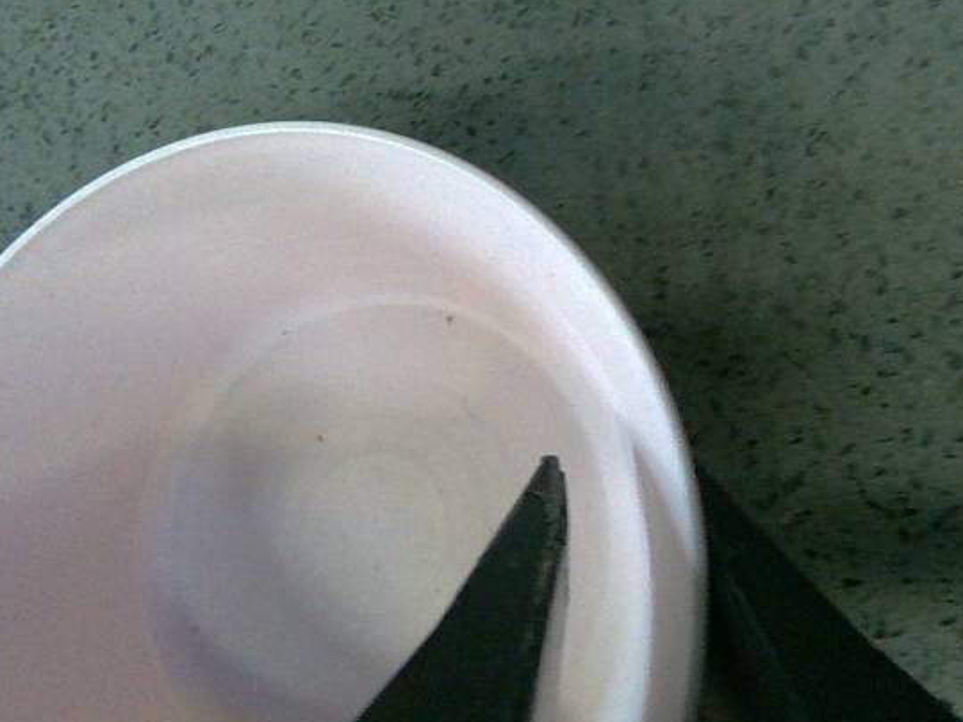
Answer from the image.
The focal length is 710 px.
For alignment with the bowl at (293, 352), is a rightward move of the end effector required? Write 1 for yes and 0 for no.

0

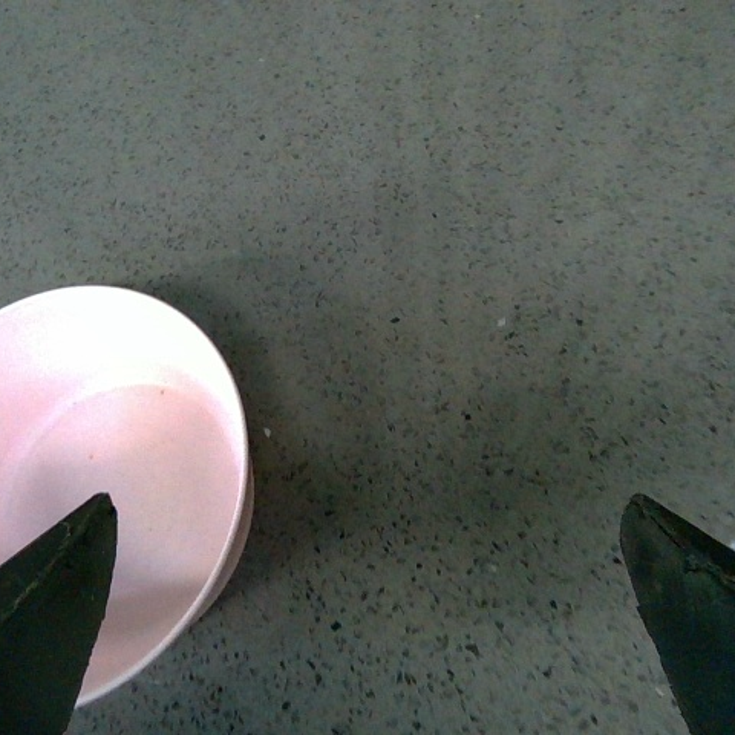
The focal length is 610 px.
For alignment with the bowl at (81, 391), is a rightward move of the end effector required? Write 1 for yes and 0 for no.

0

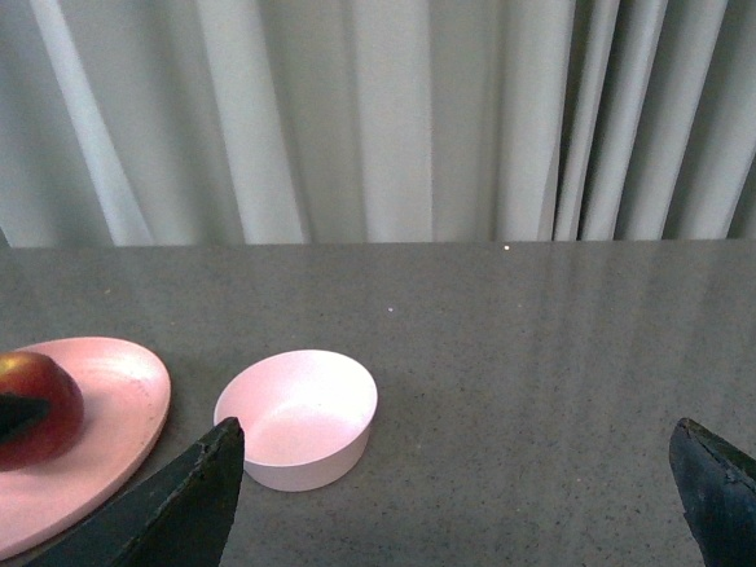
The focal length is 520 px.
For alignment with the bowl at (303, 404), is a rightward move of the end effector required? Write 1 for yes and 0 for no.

0

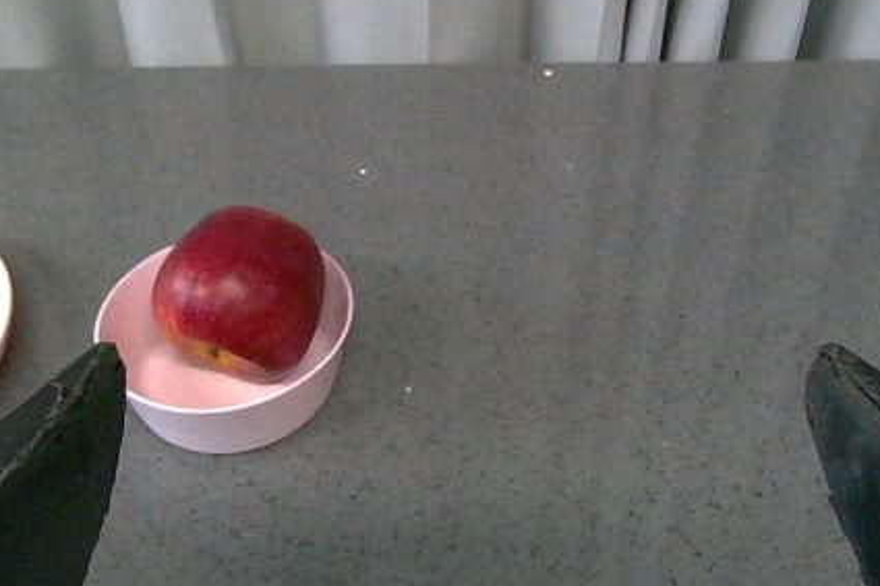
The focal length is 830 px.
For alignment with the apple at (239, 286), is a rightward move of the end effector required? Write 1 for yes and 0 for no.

0

